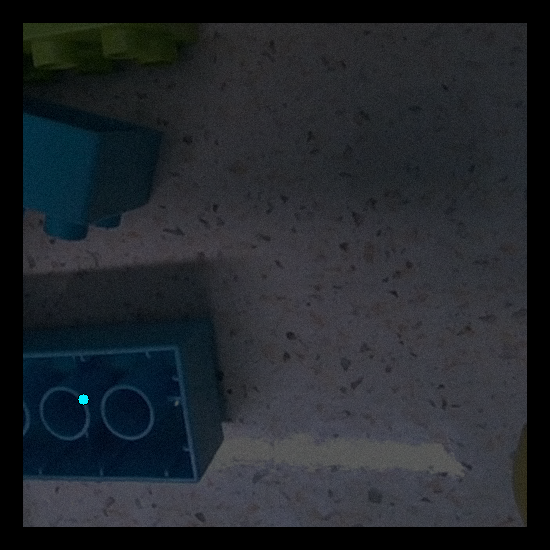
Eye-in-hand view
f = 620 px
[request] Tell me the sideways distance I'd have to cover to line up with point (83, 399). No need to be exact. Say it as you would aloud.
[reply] Left: four centimetres.
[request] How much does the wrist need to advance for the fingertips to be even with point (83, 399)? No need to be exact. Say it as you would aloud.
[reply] Four centimetres.
